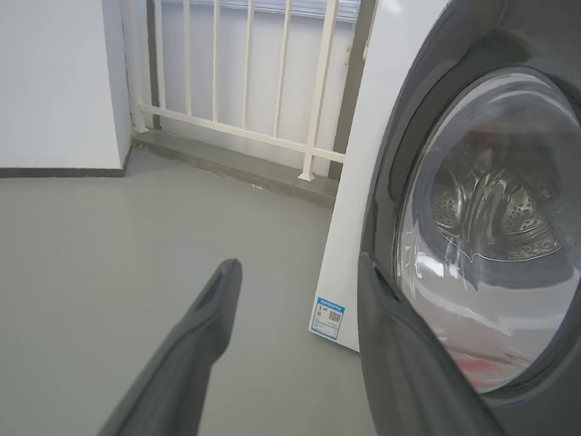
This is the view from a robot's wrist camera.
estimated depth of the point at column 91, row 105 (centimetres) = 119.4
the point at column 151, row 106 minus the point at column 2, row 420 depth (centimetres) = 106.2
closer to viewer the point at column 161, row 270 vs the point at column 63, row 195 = point at column 161, row 270
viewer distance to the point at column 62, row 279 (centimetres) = 74.6
